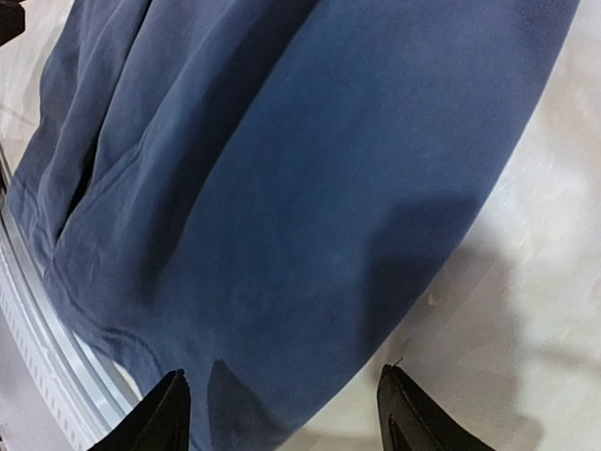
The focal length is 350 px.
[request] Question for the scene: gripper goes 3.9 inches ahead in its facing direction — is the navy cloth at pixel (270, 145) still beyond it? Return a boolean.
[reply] False
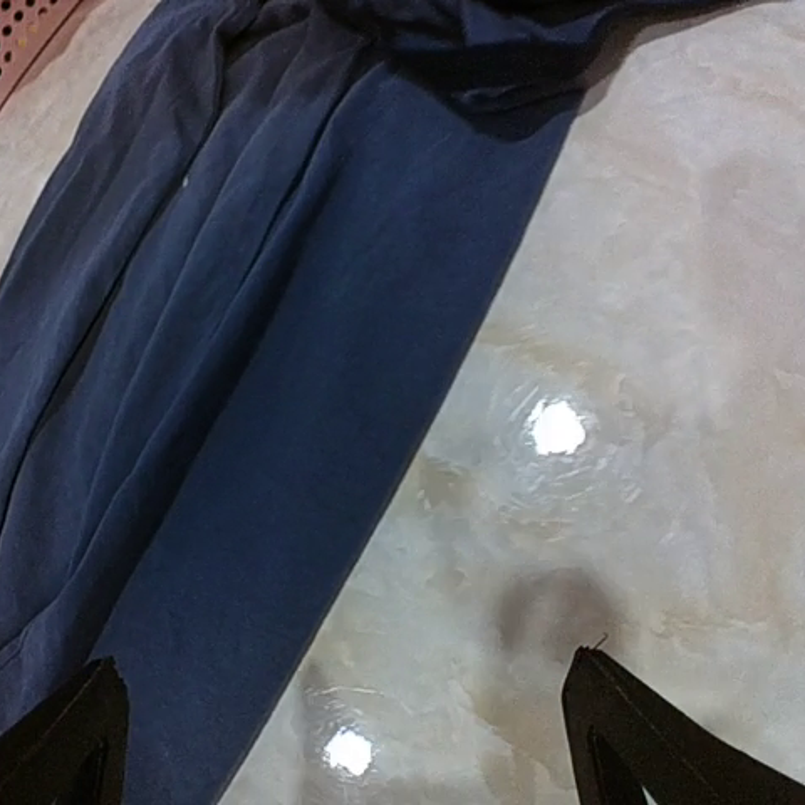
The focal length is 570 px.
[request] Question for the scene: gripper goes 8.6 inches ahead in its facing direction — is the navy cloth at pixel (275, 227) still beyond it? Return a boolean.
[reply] False
